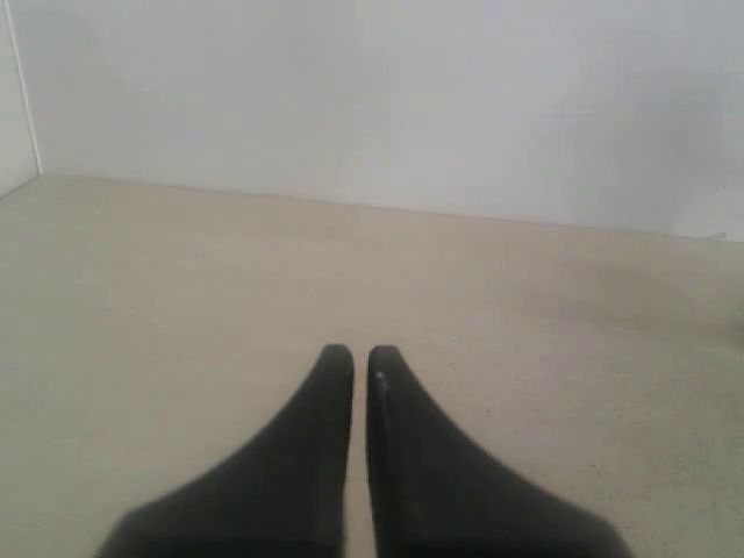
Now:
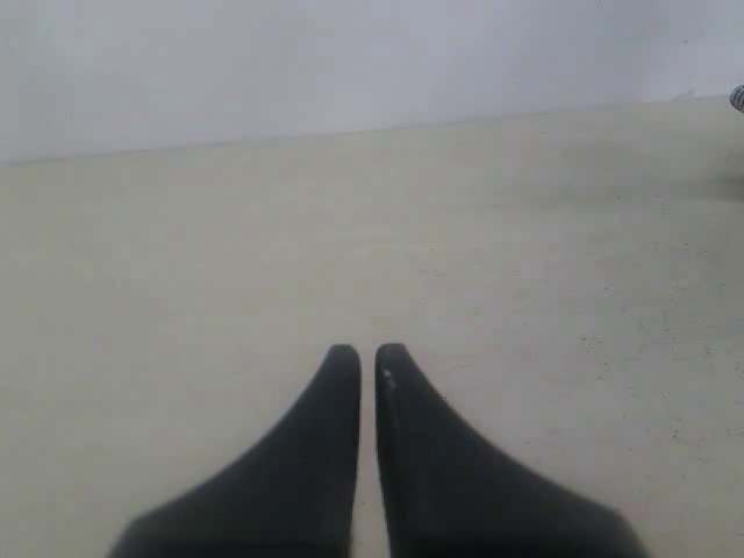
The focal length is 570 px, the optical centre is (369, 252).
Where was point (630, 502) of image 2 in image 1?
out of view
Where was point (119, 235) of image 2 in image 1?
[151, 278]
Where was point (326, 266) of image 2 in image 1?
[346, 342]
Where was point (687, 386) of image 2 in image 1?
[694, 527]
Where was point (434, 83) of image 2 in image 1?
[471, 178]
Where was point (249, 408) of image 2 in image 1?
hidden
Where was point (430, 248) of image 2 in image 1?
[450, 339]
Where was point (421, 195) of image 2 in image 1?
[446, 285]
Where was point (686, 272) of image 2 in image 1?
[702, 407]
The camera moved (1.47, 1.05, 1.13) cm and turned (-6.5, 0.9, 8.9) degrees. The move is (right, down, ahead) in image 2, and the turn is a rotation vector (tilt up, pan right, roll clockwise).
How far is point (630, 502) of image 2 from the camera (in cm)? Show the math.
Match in image 1: out of view, so can't triangulate
Depth ≈ 26.2 cm
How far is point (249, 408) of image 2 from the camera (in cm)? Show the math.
Match in image 1: hidden, so can't triangulate
Depth ≈ 31.8 cm
